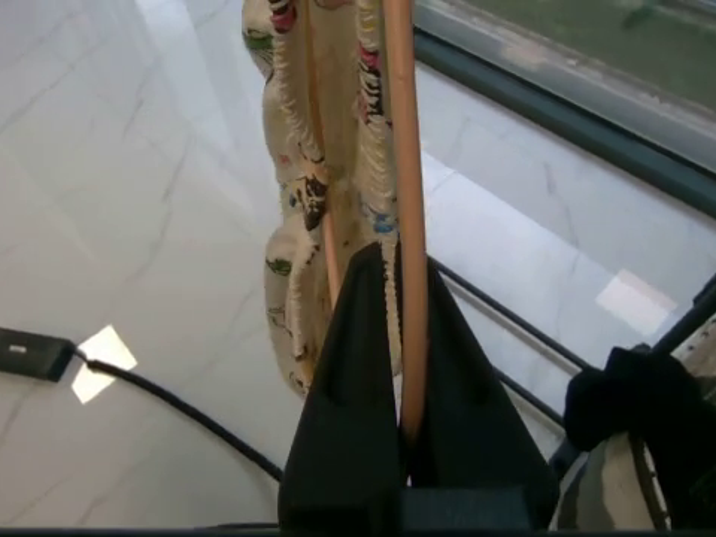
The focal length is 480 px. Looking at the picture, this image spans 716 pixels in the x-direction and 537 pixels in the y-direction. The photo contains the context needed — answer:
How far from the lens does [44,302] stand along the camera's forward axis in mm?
1217

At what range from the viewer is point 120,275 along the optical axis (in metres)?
1.261

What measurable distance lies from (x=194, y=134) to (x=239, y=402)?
35.83 inches

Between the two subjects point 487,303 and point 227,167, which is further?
point 227,167

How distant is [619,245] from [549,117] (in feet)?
1.499

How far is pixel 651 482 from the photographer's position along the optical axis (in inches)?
20.75

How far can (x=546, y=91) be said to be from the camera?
1498mm

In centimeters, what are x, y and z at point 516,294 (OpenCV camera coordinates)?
(39.4, 6.5, 120.4)

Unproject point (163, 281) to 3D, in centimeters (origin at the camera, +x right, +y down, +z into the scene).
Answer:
(-51.0, 3.3, 124.8)

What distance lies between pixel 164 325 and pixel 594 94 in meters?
1.346

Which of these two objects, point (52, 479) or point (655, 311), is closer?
point (52, 479)

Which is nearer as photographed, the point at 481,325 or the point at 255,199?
the point at 481,325

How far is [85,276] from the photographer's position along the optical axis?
4.129 feet

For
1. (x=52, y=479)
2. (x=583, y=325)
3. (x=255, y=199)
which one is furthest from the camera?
(x=255, y=199)

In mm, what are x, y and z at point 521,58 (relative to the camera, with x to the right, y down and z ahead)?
(508, -652, 1501)

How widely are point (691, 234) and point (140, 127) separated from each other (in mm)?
1662

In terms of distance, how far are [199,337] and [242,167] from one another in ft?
1.857

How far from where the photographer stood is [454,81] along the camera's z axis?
5.371ft

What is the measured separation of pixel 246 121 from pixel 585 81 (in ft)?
3.406

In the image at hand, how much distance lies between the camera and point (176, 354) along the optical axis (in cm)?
114.0

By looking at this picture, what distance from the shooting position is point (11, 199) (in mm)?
1410

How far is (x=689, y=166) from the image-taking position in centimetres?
130.7

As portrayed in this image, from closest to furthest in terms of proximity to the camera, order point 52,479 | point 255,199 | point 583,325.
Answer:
point 52,479 < point 583,325 < point 255,199
